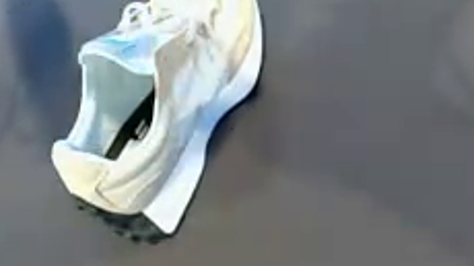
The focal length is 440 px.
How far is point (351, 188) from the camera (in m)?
0.337
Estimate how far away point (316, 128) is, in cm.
37.1
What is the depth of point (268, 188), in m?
0.366
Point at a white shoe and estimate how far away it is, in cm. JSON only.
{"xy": [176, 64], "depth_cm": 33.4}
